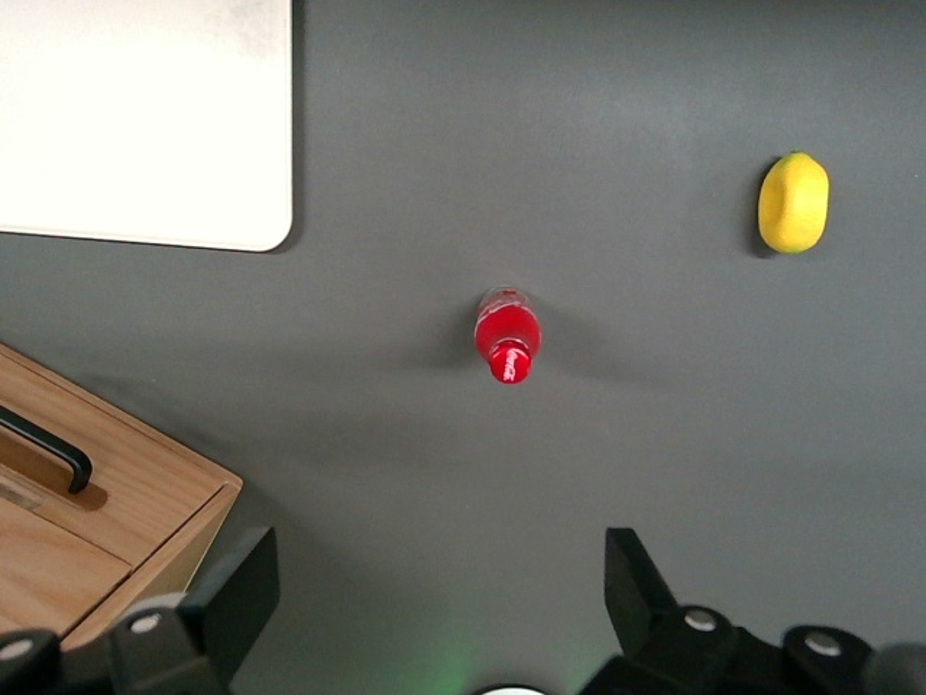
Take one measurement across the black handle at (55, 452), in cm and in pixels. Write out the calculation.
True size ≈ 8.5 cm
Endpoints: (13, 411), (87, 483)
Size in the image = √((87 - 13)² + (483 - 411)²) = 103 px
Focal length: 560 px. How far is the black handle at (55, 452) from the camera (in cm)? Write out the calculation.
Distance = focal length · true size / size in the image = 560 · 8.5 / 103 = 46.2 cm
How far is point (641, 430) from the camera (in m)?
0.571
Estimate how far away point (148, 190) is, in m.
0.530
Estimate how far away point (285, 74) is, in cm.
49.9
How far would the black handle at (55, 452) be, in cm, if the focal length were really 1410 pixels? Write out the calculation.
Distance = focal length · true size / size in the image = 1410 · 8.5 / 103 = 116.4 cm
